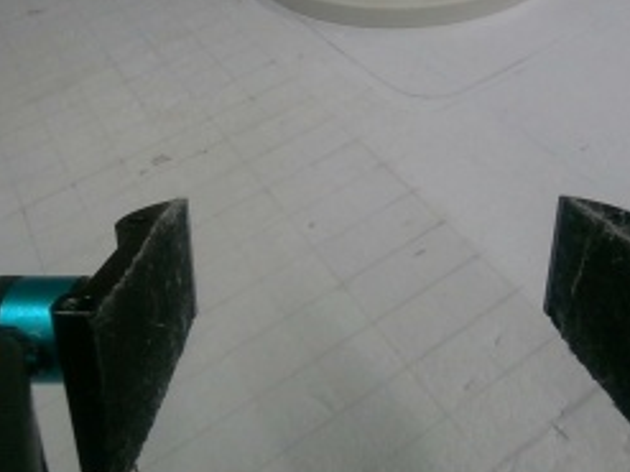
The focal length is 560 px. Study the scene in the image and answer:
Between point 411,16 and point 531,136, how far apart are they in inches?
4.00

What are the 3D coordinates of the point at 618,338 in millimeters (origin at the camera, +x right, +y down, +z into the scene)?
(47, 16, 86)

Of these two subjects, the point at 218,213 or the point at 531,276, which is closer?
the point at 531,276

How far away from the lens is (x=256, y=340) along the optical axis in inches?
7.69

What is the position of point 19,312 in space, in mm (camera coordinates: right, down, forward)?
(-39, 10, 73)

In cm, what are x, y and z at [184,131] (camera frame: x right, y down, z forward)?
(-6.3, -5.1, 26.6)

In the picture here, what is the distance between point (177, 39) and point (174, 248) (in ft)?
0.83

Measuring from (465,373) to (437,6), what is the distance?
200mm

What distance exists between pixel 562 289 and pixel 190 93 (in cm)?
22.7

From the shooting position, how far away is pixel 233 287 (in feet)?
0.69

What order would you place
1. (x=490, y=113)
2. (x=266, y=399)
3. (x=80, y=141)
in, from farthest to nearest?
(x=80, y=141), (x=490, y=113), (x=266, y=399)

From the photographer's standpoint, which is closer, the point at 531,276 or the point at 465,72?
the point at 531,276

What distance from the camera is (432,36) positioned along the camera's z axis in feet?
0.95

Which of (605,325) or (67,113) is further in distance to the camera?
(67,113)

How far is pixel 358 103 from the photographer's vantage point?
10.42 inches

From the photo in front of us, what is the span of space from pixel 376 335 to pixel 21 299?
0.13 metres

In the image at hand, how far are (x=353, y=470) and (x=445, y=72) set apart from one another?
7.51 inches

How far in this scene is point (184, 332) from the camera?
4.07 inches

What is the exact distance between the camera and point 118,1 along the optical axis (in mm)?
353

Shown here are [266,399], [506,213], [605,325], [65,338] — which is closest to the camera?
[65,338]

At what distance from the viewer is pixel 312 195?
0.23 m

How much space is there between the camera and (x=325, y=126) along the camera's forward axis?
0.26 metres

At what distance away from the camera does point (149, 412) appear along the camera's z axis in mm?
82
